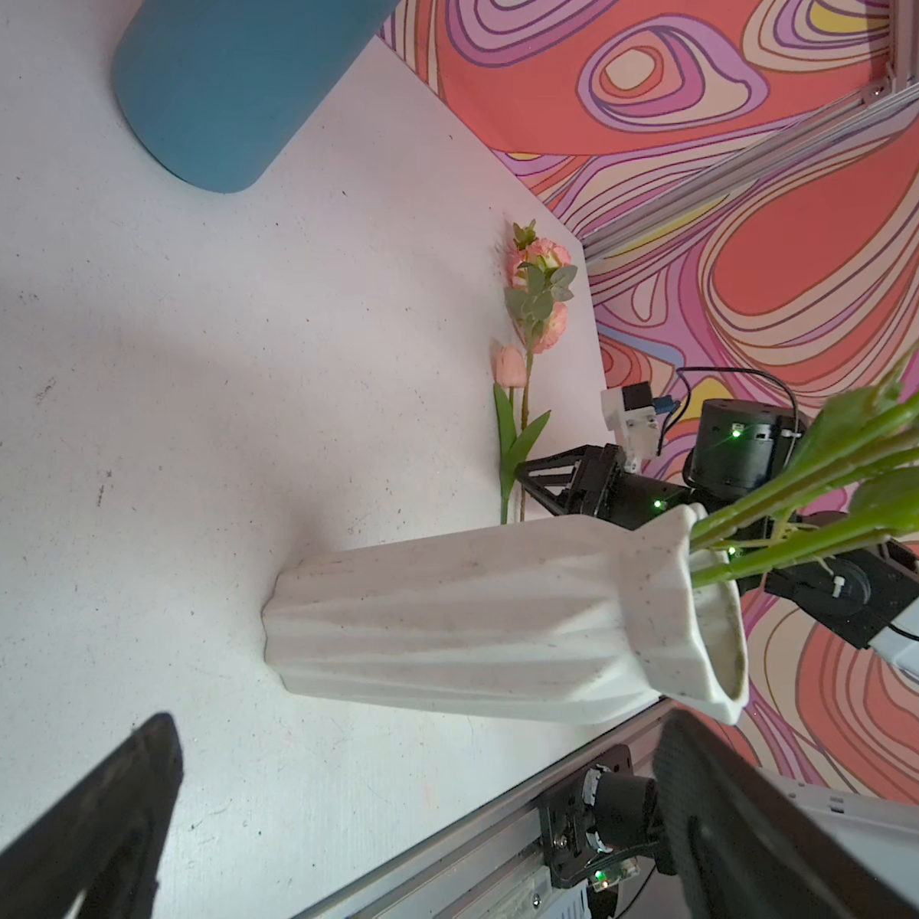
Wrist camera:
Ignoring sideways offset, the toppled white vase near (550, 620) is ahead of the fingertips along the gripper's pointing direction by 7.8 cm.
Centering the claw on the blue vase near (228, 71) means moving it 10.0 cm left and 13.3 cm up.
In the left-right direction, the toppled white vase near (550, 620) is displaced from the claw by 4.8 cm right.
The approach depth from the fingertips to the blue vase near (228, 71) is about 26.5 cm.
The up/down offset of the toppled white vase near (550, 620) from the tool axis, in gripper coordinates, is 4.7 cm down.
